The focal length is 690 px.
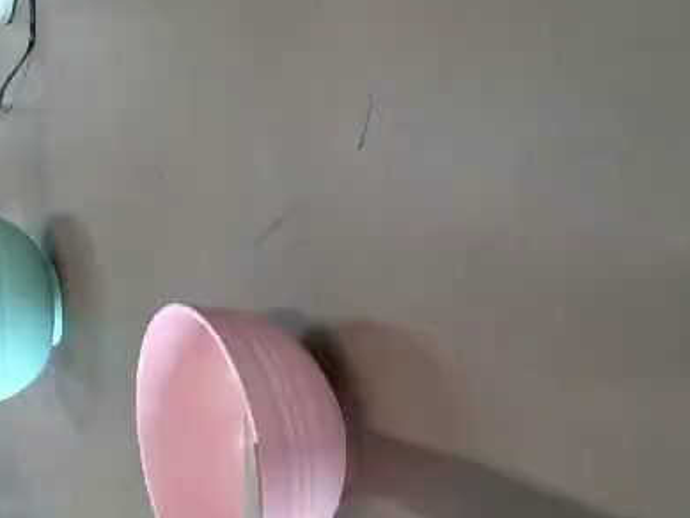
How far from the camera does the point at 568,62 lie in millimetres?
188

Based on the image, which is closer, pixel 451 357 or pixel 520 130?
pixel 520 130

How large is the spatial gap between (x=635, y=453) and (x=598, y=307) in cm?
3.8

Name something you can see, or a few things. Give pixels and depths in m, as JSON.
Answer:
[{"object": "light pink bowl", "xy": [302, 442], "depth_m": 0.234}]

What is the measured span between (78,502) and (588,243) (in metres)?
0.617

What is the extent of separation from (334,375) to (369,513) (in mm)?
57

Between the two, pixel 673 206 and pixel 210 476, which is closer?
pixel 673 206

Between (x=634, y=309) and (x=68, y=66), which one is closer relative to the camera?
(x=634, y=309)

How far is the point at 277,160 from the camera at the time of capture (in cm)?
30.9

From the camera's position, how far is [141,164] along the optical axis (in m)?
0.444

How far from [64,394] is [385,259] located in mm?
524

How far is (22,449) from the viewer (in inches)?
34.60

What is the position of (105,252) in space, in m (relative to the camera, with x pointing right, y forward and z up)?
(-0.184, 0.521, 0.005)

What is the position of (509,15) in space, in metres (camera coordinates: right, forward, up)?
(0.047, 0.203, 0.069)

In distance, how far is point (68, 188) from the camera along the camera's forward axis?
1.949ft

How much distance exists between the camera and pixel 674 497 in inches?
6.59

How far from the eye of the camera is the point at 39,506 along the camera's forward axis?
0.808 metres

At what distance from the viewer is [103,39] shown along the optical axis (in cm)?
49.0
